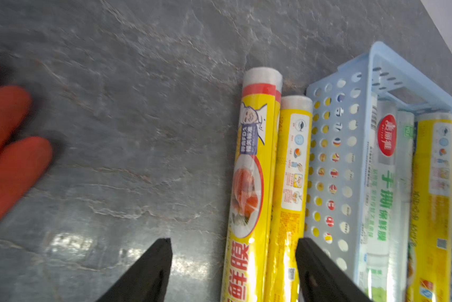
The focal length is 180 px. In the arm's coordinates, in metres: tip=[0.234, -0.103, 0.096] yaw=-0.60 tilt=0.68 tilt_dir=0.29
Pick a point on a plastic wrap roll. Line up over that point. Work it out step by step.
Plastic wrap roll: at (257, 129)
Where the gripper would land: (190, 207)
Offset right in the picture: about 0.050 m
Offset up in the picture: about 0.067 m
Picture right, in the arm's axes = (cos(yaw), sin(yaw)) = (cos(-0.60), sin(-0.60)) = (0.825, -0.565)
Picture up, in the arm's axes = (-sin(yaw), cos(yaw)) = (0.565, 0.825)
Move = offset right * picture right + offset up * picture up = 0.050 * (0.825, -0.565) + 0.067 * (0.565, 0.825) = (0.079, 0.027) m
Goal = tip + move = (0.234, -0.103) + (0.079, 0.027) = (0.313, -0.076) m
Length of the move = sqrt(0.079^2 + 0.027^2) = 0.083 m
Lined up to begin with (within 0.02 m)? 0.083 >= 0.02, so no
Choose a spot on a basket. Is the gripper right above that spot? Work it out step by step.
Basket: at (379, 72)
Where the gripper would land: (190, 207)
Offset right in the picture: about 0.188 m
Offset up in the picture: about 0.130 m
Picture right, in the arm's axes = (cos(yaw), sin(yaw)) = (cos(-0.60), sin(-0.60)) = (0.825, -0.565)
Picture up, in the arm's axes = (-sin(yaw), cos(yaw)) = (0.565, 0.825)
Move = offset right * picture right + offset up * picture up = 0.188 * (0.825, -0.565) + 0.130 * (0.565, 0.825) = (0.229, 0.001) m
Goal = tip + move = (0.234, -0.103) + (0.229, 0.001) = (0.463, -0.102) m
Length of the move = sqrt(0.229^2 + 0.001^2) = 0.229 m
Lined up (within 0.02 m)? 0.229 >= 0.02, so no
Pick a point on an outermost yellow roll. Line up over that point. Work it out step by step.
Outermost yellow roll: at (430, 246)
Where the gripper would land: (190, 207)
Offset right in the picture: about 0.286 m
Offset up in the picture: about -0.064 m
Picture right, in the arm's axes = (cos(yaw), sin(yaw)) = (cos(-0.60), sin(-0.60)) = (0.825, -0.565)
Picture up, in the arm's axes = (-sin(yaw), cos(yaw)) = (0.565, 0.825)
Move = offset right * picture right + offset up * picture up = 0.286 * (0.825, -0.565) + (-0.064) * (0.565, 0.825) = (0.200, -0.214) m
Goal = tip + move = (0.234, -0.103) + (0.200, -0.214) = (0.434, -0.317) m
Length of the move = sqrt(0.200^2 + (-0.214)^2) = 0.293 m
Lined up to begin with (within 0.02 m)? 0.293 >= 0.02, so no
